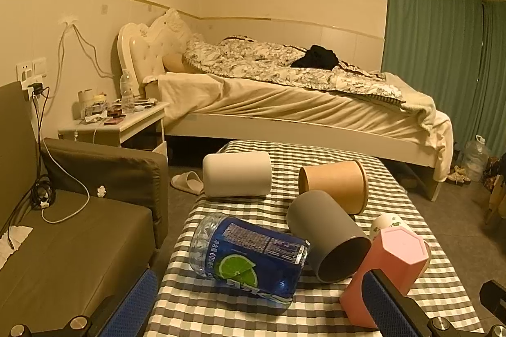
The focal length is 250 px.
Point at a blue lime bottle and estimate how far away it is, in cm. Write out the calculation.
Position in the image: (252, 258)
Edges: (192, 237), (300, 274)
Apparent size = √((300 − 192)² + (274 − 237)²) = 114 px
Physical size ≈ 10.7 cm
Depth = focal length × physical size / apparent size = 250 × 10.7 / 114 = 23.5 cm
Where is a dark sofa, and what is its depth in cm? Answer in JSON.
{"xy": [43, 230], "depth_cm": 53.6}
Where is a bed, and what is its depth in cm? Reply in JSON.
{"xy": [301, 99], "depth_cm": 125.5}
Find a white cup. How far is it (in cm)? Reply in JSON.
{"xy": [237, 175], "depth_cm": 36.7}
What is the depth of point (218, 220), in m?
0.243
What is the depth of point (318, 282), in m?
0.268
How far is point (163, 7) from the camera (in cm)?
146.1
